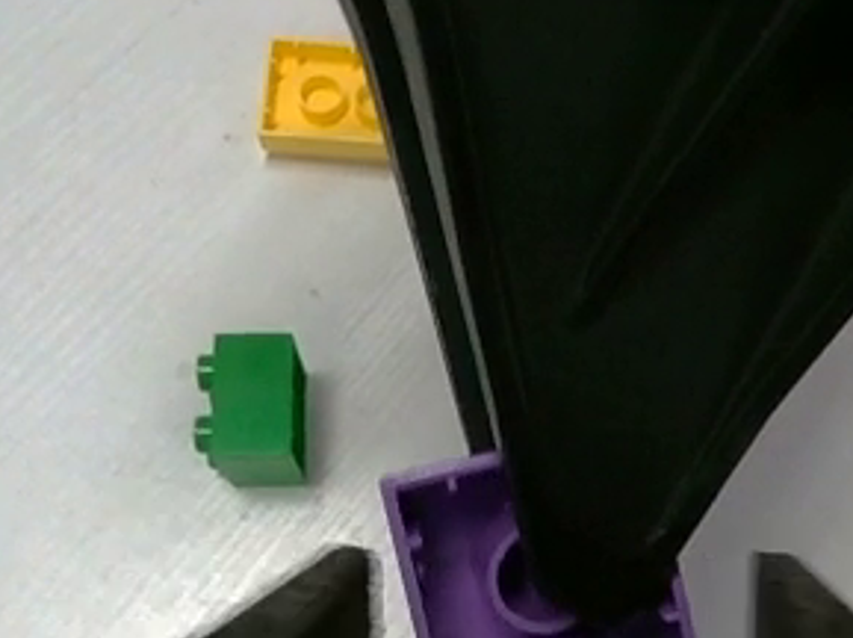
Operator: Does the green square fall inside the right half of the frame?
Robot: no
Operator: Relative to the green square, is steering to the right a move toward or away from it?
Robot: away from
